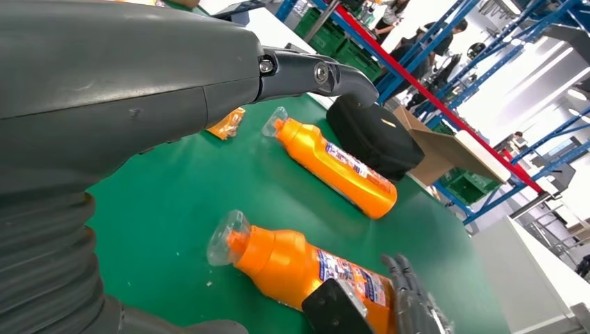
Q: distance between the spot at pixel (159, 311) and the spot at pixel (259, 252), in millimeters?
99 mm
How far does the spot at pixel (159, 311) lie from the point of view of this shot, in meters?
0.256 m
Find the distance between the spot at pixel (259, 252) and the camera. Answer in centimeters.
30.0 cm
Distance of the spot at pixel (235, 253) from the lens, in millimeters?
302 mm
